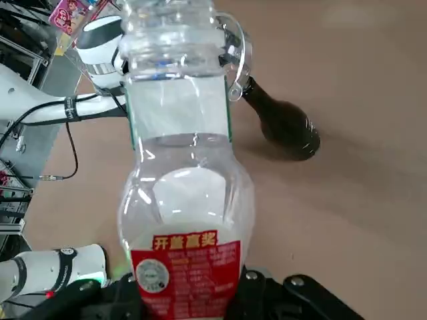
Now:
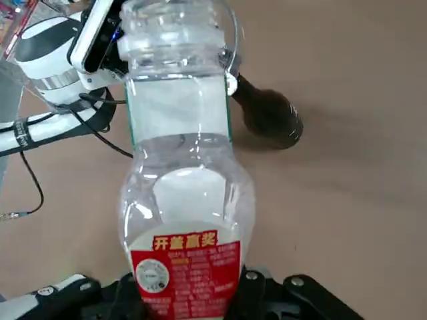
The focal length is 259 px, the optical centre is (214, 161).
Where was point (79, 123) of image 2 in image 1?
[116, 106]
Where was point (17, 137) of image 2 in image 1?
[65, 110]
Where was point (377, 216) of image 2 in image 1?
[379, 242]
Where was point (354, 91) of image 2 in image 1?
[377, 116]
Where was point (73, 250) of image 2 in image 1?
[94, 222]
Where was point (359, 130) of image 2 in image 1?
[376, 154]
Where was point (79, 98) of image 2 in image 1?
[119, 84]
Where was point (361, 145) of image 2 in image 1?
[374, 169]
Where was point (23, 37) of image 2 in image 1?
[84, 30]
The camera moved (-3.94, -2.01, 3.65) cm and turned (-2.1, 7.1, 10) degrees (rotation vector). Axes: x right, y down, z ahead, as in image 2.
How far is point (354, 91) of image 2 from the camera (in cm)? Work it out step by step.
Match in image 1: (377, 116)
Lens distortion: small
With the camera's turn undone = (377, 116) rotated by (2.1, -7.1, -10) degrees = (326, 86)
Shift in x = 326 − 354 = -28 px
Pixels from centre = 326 − 214 = 112 px
Depth = (focal length × move right − pixels from centre × move ahead) ÷ shift = (259 × (-3.94) − 112 × 3.65) ÷ (-28) = (-1020.46 − 408.8) ÷ (-28) = -1429.26 ÷ (-28) = 51.0 cm
